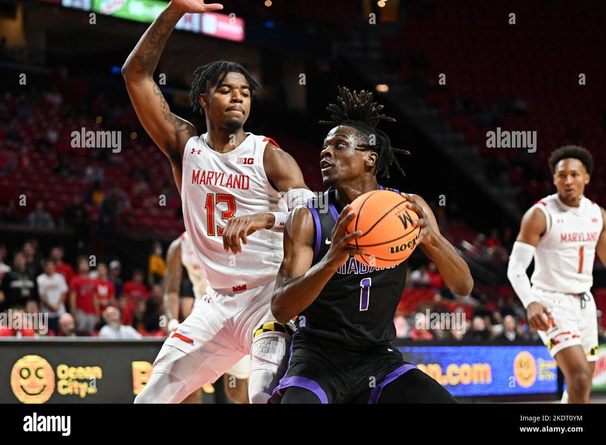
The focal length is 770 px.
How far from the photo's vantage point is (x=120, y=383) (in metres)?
6.84

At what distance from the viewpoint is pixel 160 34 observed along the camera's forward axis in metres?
4.36

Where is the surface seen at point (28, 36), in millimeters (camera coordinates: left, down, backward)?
(6775, -4594, -19047)

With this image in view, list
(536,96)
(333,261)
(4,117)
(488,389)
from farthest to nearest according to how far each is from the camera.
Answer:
(536,96)
(4,117)
(488,389)
(333,261)

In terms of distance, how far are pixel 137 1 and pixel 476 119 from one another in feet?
29.9

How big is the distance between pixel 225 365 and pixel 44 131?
13.0m

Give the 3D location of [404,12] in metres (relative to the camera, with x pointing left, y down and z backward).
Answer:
(-2.98, -6.18, -22.72)

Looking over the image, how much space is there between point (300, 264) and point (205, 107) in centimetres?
137

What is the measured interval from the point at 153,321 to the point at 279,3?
13.4 m

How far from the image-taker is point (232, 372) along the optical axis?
5336 millimetres

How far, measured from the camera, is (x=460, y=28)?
2177cm

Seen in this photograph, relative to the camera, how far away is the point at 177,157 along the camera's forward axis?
4418mm

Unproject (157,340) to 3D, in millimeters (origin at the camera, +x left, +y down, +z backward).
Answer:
(1331, 1081, -7047)

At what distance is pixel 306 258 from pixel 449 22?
19757mm

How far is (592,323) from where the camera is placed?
629cm

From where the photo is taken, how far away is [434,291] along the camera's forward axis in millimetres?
13938

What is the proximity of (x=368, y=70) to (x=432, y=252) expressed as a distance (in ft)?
61.2

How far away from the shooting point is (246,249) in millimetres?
4238

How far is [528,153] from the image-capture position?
60.8 ft

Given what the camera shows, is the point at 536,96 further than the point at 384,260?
Yes

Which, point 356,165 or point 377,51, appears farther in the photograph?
point 377,51

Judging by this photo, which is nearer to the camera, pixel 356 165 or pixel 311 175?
pixel 356 165

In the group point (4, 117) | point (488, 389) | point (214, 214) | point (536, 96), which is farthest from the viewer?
point (536, 96)
